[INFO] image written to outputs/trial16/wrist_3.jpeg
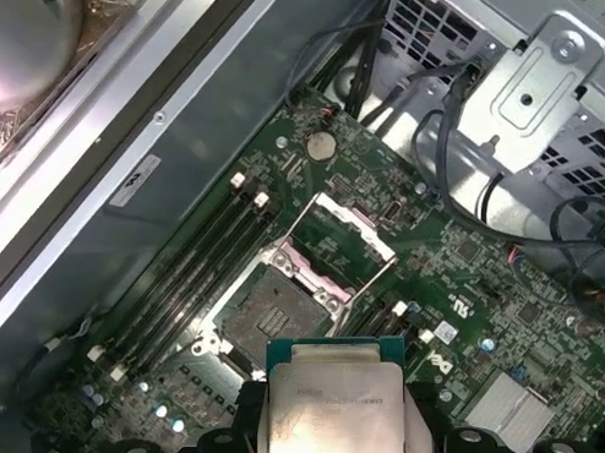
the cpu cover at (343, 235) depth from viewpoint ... 33 cm
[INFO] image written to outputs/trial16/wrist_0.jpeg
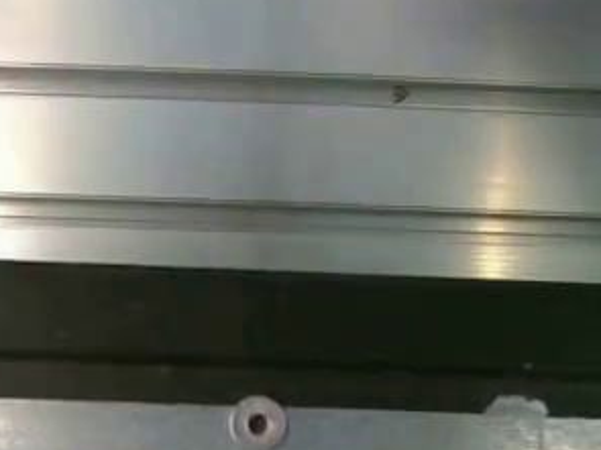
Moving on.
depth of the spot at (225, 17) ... 26 cm
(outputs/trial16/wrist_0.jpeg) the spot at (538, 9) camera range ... 28 cm
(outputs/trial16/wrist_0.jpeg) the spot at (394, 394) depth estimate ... 7 cm
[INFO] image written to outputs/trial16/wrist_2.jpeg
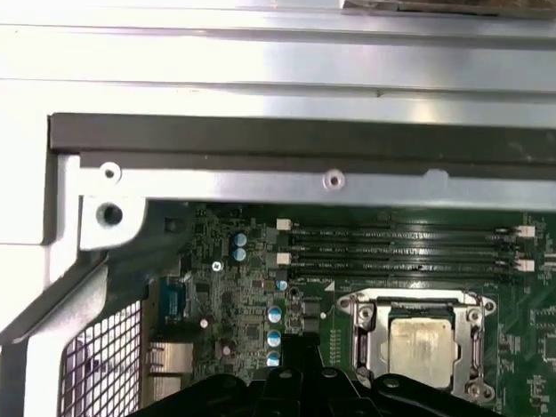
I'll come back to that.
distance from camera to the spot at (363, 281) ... 23 cm
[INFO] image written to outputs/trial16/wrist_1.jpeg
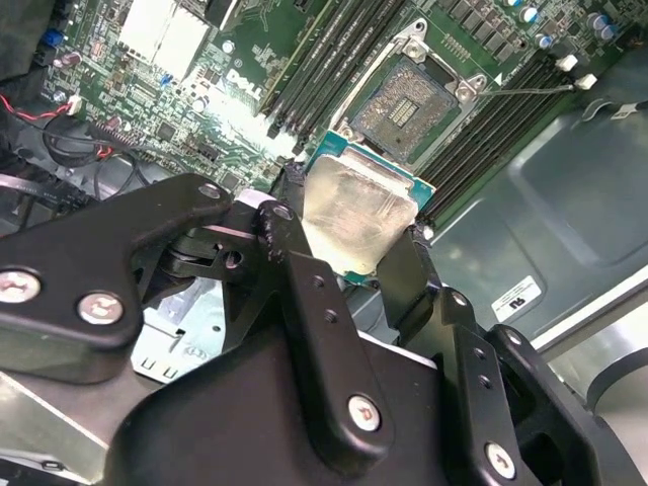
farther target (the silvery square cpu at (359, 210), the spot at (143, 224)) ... the silvery square cpu at (359, 210)
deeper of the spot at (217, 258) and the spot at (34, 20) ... the spot at (34, 20)
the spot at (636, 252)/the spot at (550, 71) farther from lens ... the spot at (550, 71)
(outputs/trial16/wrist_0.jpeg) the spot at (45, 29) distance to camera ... 25 cm
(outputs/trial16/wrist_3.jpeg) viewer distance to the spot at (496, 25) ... 26 cm
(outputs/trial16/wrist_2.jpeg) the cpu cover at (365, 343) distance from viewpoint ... 22 cm
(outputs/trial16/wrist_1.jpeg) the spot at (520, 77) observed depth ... 27 cm
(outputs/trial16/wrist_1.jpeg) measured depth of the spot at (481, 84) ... 27 cm
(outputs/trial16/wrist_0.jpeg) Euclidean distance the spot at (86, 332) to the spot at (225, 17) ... 20 cm
